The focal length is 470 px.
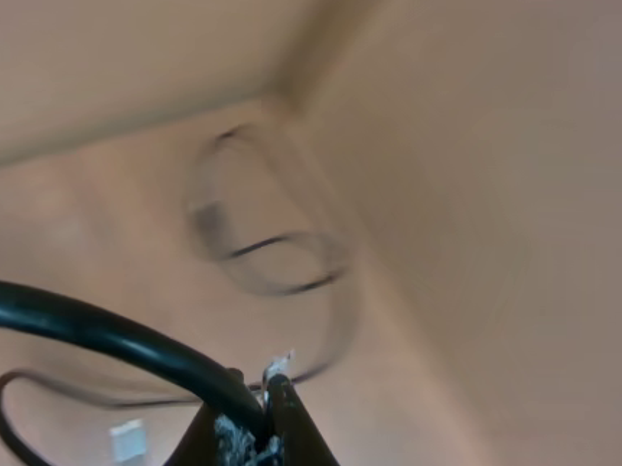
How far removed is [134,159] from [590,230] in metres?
0.426

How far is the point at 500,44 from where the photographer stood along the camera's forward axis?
0.373 meters

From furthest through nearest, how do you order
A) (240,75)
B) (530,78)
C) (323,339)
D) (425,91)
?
(240,75) → (323,339) → (425,91) → (530,78)

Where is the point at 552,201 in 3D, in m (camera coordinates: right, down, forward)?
(0.187, -0.025, 0.386)

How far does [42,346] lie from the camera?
384 millimetres

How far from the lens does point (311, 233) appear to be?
0.553 meters

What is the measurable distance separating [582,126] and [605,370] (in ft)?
0.656

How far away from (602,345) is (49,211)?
50.0 centimetres

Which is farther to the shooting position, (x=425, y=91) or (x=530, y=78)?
(x=425, y=91)

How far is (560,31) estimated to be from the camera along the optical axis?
341mm

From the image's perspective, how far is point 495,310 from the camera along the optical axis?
0.462m

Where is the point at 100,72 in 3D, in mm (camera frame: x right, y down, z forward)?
(-190, -144, 403)

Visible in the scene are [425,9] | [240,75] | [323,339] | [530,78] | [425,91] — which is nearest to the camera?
[530,78]

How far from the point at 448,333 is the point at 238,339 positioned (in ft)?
0.735

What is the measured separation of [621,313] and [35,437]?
1.540ft

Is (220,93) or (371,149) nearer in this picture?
(371,149)

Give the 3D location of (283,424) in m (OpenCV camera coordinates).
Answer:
(-0.004, 0.029, 0.070)

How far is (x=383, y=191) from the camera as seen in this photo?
0.515 m

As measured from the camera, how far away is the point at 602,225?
366mm

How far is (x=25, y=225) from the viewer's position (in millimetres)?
417

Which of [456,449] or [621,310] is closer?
[621,310]

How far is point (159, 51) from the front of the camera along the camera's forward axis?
0.425 meters

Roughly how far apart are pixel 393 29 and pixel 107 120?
0.968ft
